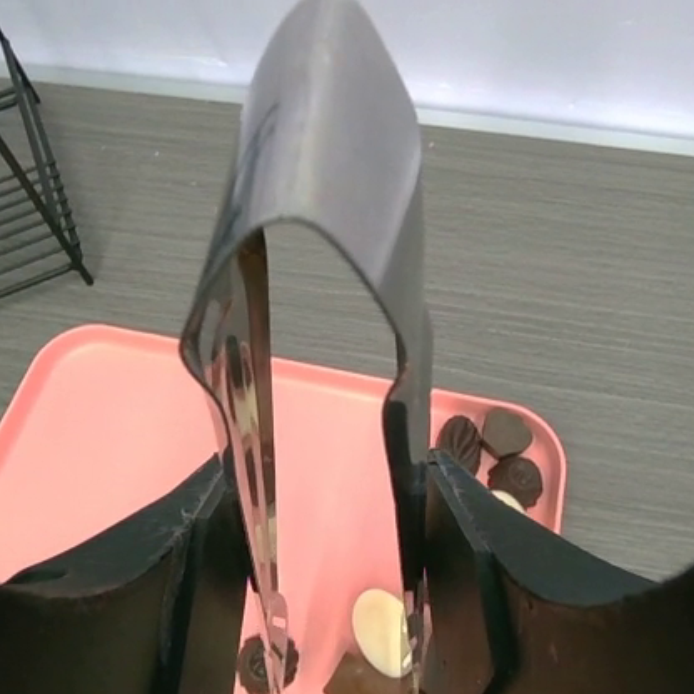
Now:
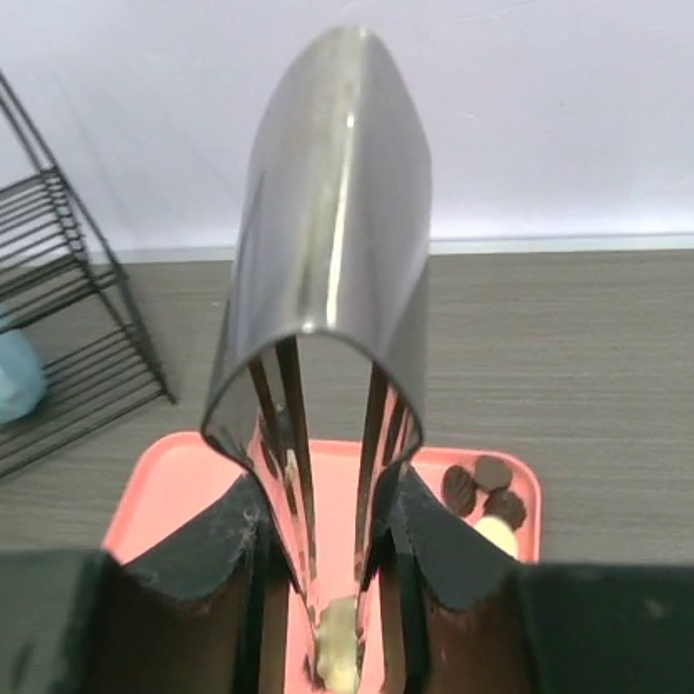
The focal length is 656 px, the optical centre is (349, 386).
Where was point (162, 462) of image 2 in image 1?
[67, 363]
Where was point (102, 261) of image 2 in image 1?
[1, 73]
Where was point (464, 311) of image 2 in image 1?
[482, 208]
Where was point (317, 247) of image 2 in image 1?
moved
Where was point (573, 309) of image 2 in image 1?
[620, 225]
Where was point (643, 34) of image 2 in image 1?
out of view
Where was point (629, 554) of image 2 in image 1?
[667, 556]
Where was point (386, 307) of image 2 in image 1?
moved
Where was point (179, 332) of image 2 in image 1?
[103, 187]
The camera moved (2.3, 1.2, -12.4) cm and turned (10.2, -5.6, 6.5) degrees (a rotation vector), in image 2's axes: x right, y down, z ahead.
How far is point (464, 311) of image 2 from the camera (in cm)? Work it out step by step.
Same point in image 1: (482, 208)
Lens distortion: small
With the camera's turn undone = (482, 208) rotated by (-10.2, 5.6, -6.5) degrees = (530, 309)
Disparity in x = 530 - 464 = 66 px
Pixels from centre = 530 - 349 = 181 px
Depth = (focal length × move right - pixels from centre × move ahead) / disparity = (656 × 2.3 - 181 × (-12.4)) / 66 = (1508.8 - (-2244.4)) / 66 = 3753.2 / 66 = 56.9 cm
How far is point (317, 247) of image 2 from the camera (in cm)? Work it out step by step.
Same point in image 1: it moved, so can't triangulate
Estimated depth ≈ 7.4 cm
